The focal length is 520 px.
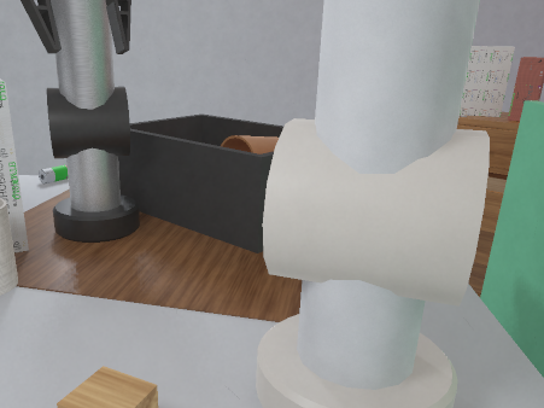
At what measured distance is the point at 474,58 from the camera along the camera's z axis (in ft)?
5.243

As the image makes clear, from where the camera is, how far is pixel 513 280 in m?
0.922

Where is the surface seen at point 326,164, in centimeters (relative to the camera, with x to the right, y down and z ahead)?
(3.0, -2.2, 30.8)

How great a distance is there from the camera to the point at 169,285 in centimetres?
54.2

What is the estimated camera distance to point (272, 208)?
0.310 metres

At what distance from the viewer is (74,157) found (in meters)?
0.636

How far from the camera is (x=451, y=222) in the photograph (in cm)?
28.6

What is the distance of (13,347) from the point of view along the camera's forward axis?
1.371 feet

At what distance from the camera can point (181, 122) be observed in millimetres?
879

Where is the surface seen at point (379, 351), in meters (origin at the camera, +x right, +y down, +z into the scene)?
(0.068, 0.095, 0.333)

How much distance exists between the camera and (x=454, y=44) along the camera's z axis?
11.24 inches
